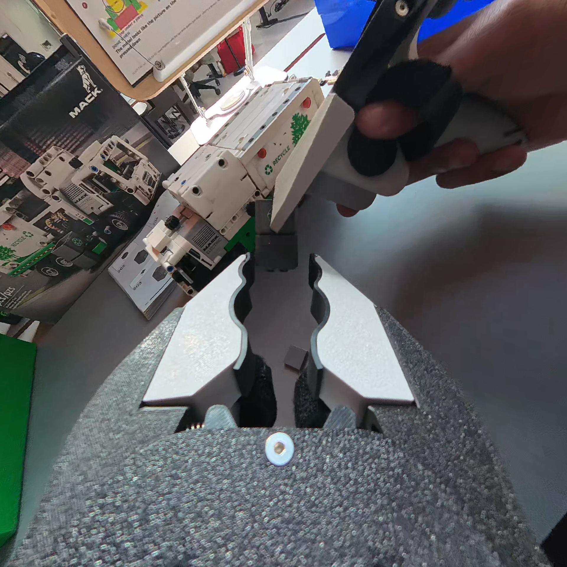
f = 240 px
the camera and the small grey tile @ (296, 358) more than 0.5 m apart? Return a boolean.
false
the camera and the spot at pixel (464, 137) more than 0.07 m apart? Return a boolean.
true
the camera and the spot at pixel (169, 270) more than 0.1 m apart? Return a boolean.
true
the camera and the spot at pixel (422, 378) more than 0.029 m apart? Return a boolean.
true
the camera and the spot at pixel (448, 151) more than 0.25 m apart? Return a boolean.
false
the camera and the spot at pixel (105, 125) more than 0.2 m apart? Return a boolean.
true
